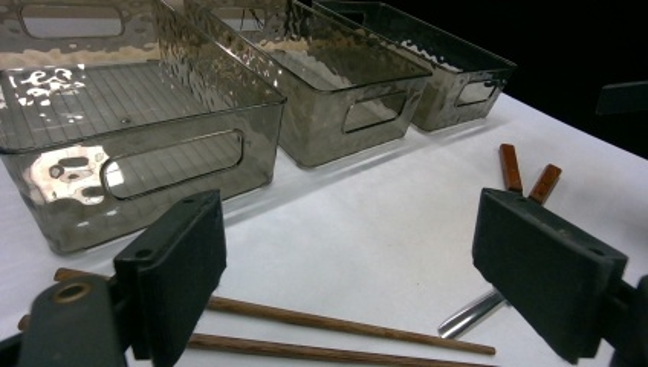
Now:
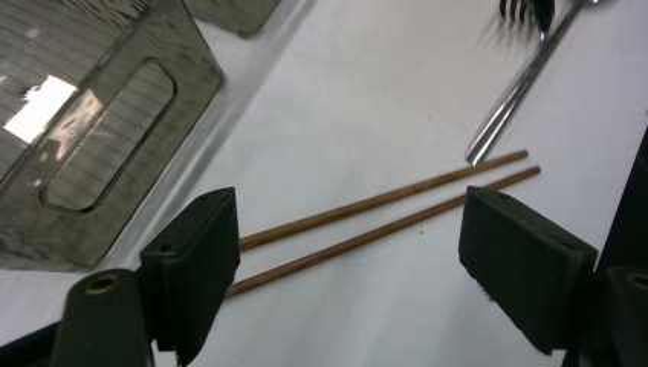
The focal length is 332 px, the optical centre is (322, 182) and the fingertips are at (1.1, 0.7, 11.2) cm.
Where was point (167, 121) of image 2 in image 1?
[210, 182]
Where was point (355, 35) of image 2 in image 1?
[379, 203]
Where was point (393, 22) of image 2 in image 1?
[411, 208]
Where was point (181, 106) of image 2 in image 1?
[229, 178]
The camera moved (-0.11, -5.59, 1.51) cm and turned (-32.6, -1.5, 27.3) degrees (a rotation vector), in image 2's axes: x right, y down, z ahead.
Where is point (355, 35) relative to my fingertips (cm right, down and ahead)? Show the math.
In image 1: (379, 203)
Lens distortion: small
Without the rotation = (379, 203) rotated by (32.6, 1.5, -27.3) degrees = (351, -33)
Shift in y = -33 − 35 = -68 px
Pixels from centre = -33 − 182 = -215 px
Depth = (focal length × move down − pixels from centre × move ahead) ÷ shift = (332 × (-5.59) − (-215) × 1.51) ÷ (-68) = (-1855.88 − (-324.65)) ÷ (-68) = -1531.23 ÷ (-68) = 22.5 cm
Right of the camera = (x − centre x) × depth ÷ focal length = (355 − 322) × 22.5 ÷ 332 = 2.2 cm
Down from the camera = (y − centre y) × depth ÷ focal length = (35 − 182) × 22.5 ÷ 332 = -10.0 cm
Offset = (right, down, depth) − fingertips = (2.2, -10.0, 22.5) − (1.1, 0.7, 11.2) = (1.1, -10.7, 11.3) cm
Is that point where the fingertips would close? no
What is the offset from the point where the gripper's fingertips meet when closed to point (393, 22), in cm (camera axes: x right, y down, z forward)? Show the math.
In image 1: (411, 208)
Lens distortion: small
Without the rotation = (411, 208) rotated by (32.6, 1.5, -27.3) degrees = (388, -46)
Shift in y = -46 − 22 = -68 px
Pixels from centre = -46 − 182 = -228 px
Depth = (focal length × move down − pixels from centre × move ahead) ÷ shift = (332 × (-5.59) − (-228) × 1.51) ÷ (-68) = (-1855.88 − (-344.28)) ÷ (-68) = -1511.6 ÷ (-68) = 22.2 cm
Right of the camera ≈ 4.9 cm
Down from the camera ≈ -10.8 cm
Offset = (right, down, depth) − fingertips = (4.9, -10.8, 22.2) − (1.1, 0.7, 11.2) = (3.8, -11.5, 11.0) cm
Is that point where the fingertips would close? no
